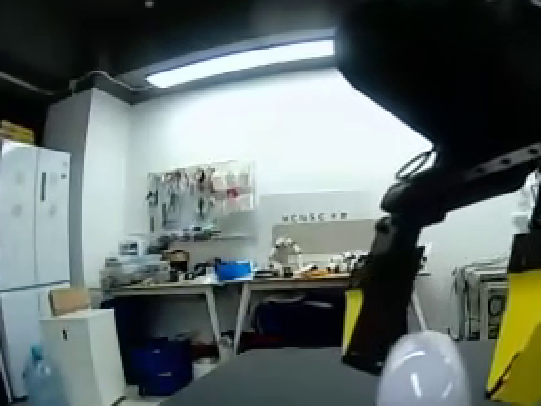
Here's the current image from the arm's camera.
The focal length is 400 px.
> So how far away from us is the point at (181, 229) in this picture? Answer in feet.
11.9 feet
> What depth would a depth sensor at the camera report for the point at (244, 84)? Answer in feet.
12.1 feet
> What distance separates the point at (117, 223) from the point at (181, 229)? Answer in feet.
2.5 feet
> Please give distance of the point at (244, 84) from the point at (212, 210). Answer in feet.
3.8 feet
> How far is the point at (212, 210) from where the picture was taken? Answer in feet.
11.6 feet
